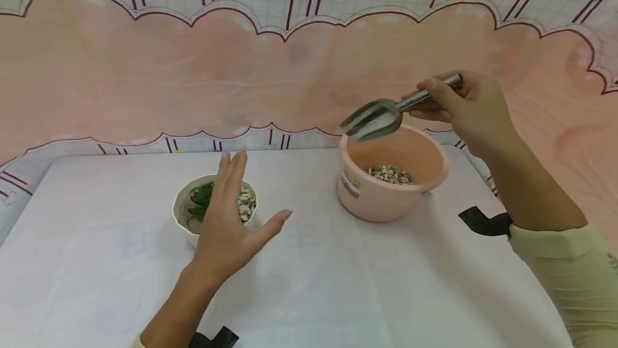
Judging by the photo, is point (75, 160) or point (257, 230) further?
point (75, 160)

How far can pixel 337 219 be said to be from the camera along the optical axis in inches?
24.67

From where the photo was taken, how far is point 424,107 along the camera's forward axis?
0.44 m

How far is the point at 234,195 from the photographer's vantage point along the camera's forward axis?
36.0cm

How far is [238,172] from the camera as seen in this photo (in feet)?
1.23

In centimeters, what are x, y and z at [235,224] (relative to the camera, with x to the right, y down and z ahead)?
(-8.4, 6.3, 34.0)

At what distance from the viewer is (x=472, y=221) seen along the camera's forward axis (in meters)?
0.42

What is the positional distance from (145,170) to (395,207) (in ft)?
1.72

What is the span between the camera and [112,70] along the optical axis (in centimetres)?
49.8

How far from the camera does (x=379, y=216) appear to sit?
60.2 cm

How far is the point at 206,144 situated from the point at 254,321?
1.397ft

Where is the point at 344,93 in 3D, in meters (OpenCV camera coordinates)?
(0.075, -0.188, 0.639)

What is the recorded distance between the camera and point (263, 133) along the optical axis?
69.4 cm

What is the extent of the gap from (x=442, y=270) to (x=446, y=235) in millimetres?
86

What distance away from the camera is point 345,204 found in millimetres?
631

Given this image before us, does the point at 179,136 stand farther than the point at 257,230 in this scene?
Yes

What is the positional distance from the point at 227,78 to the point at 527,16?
532mm

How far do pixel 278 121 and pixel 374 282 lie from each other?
404 mm

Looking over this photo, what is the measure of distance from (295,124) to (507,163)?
0.44 m

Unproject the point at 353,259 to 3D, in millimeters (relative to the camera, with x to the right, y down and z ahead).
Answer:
(80, 171, 564)
